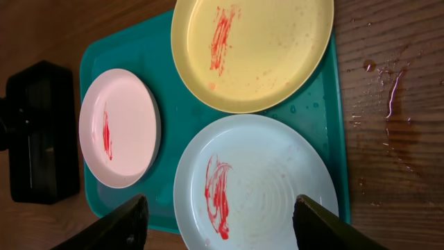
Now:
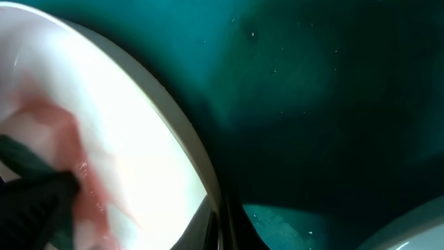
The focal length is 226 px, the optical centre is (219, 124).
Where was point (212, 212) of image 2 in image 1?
on the gripper
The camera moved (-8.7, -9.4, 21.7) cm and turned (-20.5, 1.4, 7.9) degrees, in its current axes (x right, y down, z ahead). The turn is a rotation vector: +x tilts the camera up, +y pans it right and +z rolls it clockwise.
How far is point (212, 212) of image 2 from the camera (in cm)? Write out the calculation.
Same point in image 1: it moves with the camera, so can't triangulate
Estimated depth ≈ 7.6 cm
